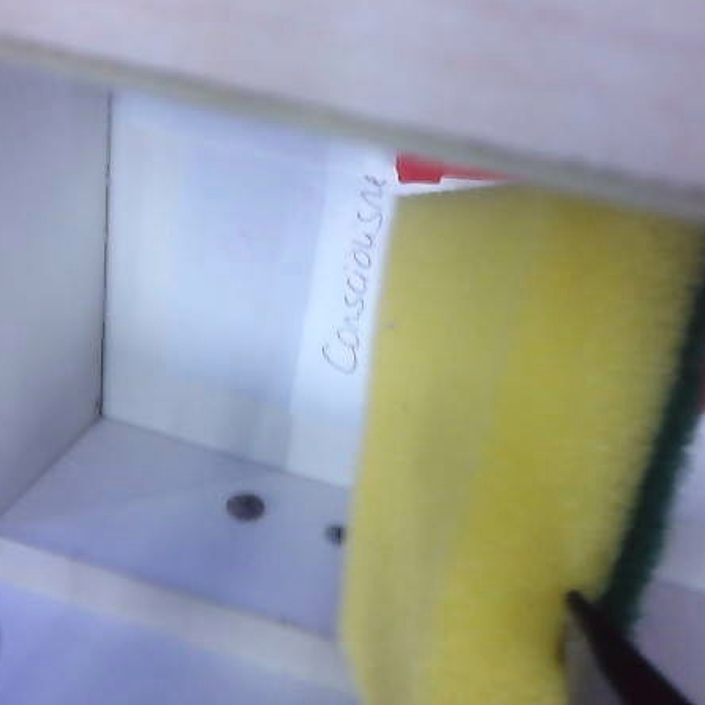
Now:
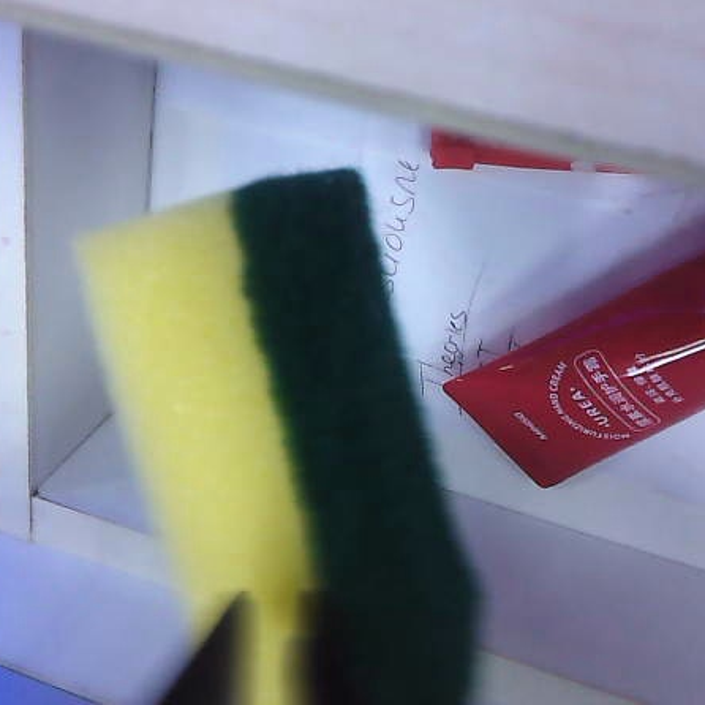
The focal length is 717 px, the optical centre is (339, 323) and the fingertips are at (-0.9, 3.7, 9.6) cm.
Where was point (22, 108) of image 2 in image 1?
out of view
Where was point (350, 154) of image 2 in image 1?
[314, 169]
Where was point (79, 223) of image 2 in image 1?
[30, 247]
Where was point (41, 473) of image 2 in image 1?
out of view
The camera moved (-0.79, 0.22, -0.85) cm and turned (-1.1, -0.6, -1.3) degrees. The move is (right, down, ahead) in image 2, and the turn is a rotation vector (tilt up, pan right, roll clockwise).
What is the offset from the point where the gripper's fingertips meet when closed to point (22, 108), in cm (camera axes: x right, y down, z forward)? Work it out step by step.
In image 1: out of view, so can't triangulate
Depth by eye ~ 17.5 cm
Right of the camera = (x - centre x) * depth / focal length = (22 - 339) * 17.5 / 717 = -7.7 cm
Down from the camera = (y - centre y) * depth / focal length = (108 - 323) * 17.5 / 717 = -5.2 cm
From the fingertips = (right, down, depth) - fingertips = (-7.7, -5.2, 17.5) - (-0.9, 3.7, 9.6) = (-6.8, -8.9, 7.9) cm
Would closing now pinch that exact spot? no
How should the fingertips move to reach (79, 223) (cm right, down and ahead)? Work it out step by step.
In image 1: (30, 247)
Lens distortion: small
With the camera's turn undone = (30, 247) rotated by (1.1, 0.6, 1.3) degrees = (40, 227)
Shift in x = 40 - 79 = -39 px
Pixels from centre = 40 - 339 = -299 px
Depth = (focal length * move right - pixels from centre * move ahead) / shift = (717 * (-0.79) - (-299) * (-0.85)) / (-39) = (-566.43 - 254.15) / (-39) = -820.58 / (-39) = 21.0 cm
Right of the camera = (x - centre x) * depth / focal length = (79 - 339) * 21.0 / 717 = -7.6 cm
Down from the camera = (y - centre y) * depth / focal length = (223 - 323) * 21.0 / 717 = -2.9 cm
From the fingertips = (right, down, depth) - fingertips = (-7.6, -2.9, 21.0) - (-0.9, 3.7, 9.6) = (-6.7, -6.6, 11.4) cm
Would closing now pinch that exact spot? no
